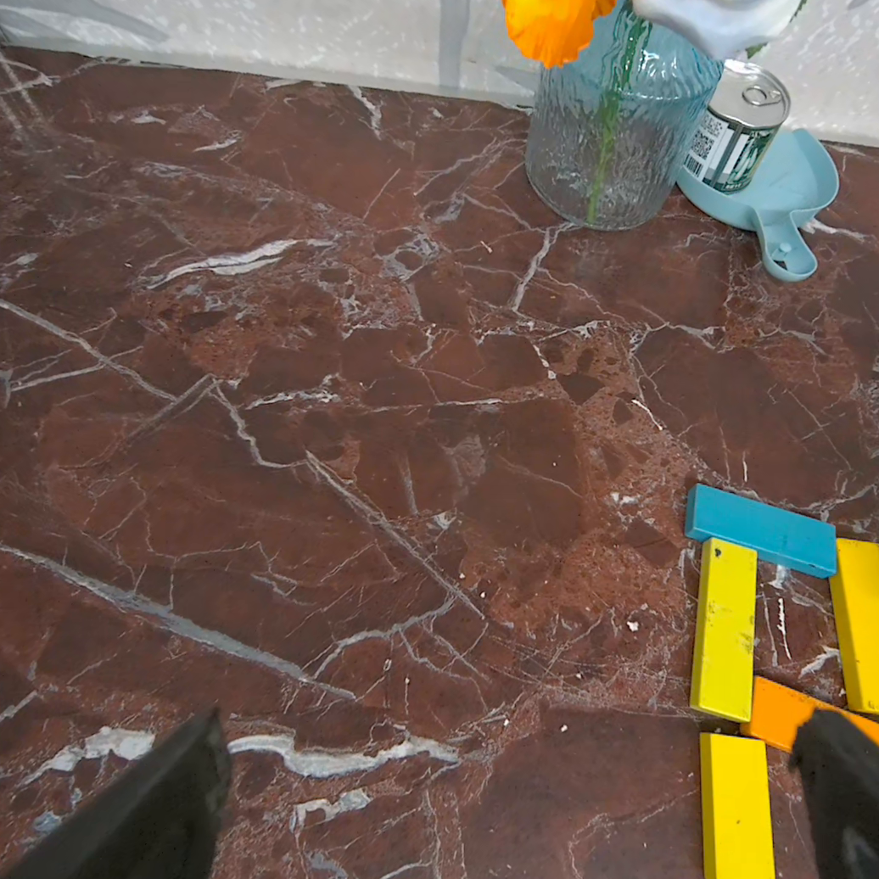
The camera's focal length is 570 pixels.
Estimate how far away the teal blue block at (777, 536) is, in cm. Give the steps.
True span ≈ 9.4 cm
Edges: (687, 508), (836, 555)
Span in the image = √((836 - 687)² + (555 - 508)²) = 156 px
Depth = focal length × true span / span in the image = 570 × 9.4 / 156 = 34.3 cm
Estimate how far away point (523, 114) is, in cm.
50.4
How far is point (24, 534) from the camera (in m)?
0.305
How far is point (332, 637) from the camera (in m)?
0.304
